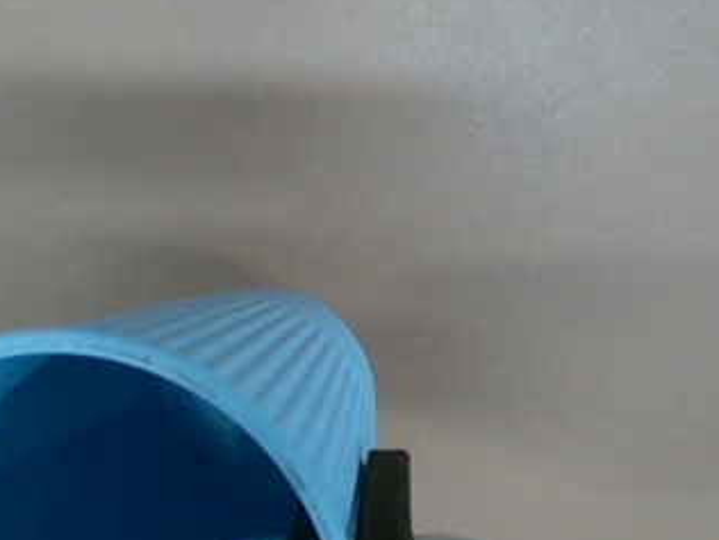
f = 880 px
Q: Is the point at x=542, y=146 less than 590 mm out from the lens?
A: Yes.
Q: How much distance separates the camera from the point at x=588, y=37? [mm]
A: Approximately 256 mm.
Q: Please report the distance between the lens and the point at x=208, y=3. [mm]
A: Approximately 258 mm.
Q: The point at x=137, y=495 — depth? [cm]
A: Approximately 21.6 cm.
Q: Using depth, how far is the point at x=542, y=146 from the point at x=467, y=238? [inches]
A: Approximately 1.4 in.
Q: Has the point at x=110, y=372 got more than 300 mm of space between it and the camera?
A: No.
